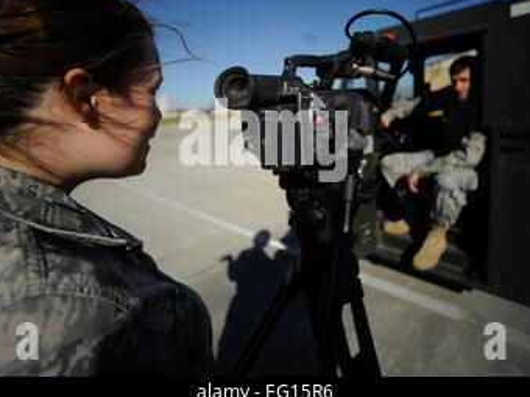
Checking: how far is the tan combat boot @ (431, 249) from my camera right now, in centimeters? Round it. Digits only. 168
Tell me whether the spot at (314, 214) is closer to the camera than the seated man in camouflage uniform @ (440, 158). yes
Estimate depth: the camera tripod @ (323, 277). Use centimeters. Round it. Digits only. 95
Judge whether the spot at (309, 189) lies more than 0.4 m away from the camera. yes
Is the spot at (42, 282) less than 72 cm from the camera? yes
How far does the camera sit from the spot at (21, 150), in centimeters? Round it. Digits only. 63
